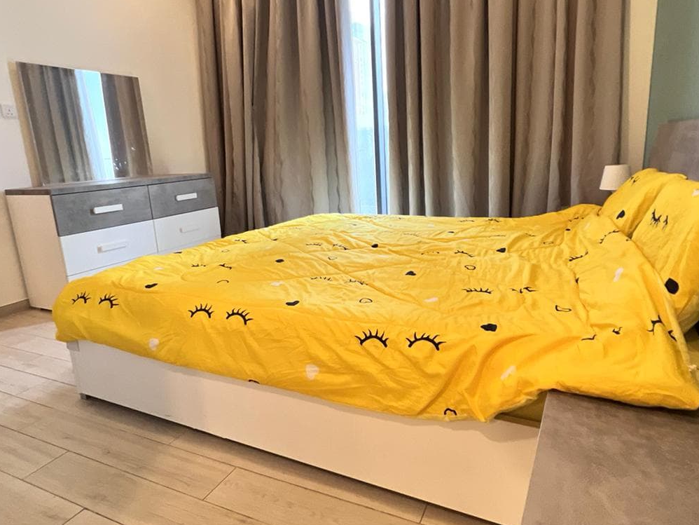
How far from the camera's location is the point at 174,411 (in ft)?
5.48

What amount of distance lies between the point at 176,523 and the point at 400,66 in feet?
9.59

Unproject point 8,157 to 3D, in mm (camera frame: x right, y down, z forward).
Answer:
(-2078, -649, 2864)

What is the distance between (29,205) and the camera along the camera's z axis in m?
2.80

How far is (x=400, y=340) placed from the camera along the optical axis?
1199 mm

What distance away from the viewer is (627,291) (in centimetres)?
109

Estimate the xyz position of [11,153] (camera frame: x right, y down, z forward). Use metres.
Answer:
(-2.07, -0.67, 2.88)

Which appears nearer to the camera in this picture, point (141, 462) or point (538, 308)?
point (538, 308)

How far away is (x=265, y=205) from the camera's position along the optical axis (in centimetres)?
397

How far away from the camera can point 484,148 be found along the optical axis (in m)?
3.05

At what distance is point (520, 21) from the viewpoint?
272cm

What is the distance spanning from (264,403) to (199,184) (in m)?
2.65

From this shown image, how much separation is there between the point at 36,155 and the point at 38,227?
0.53 metres

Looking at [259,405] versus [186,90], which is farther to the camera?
[186,90]

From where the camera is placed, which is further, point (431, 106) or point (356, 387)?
point (431, 106)

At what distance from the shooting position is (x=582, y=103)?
2650mm

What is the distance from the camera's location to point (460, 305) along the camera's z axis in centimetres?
131

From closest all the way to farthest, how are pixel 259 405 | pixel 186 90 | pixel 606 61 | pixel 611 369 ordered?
pixel 611 369 → pixel 259 405 → pixel 606 61 → pixel 186 90

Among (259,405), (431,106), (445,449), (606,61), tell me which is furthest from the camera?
(431,106)

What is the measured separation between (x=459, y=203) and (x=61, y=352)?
97.3 inches

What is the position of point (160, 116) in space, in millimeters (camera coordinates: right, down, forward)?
(-1543, -1209, 3783)

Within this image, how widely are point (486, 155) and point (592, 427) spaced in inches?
96.9

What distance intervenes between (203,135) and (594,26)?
3185 millimetres
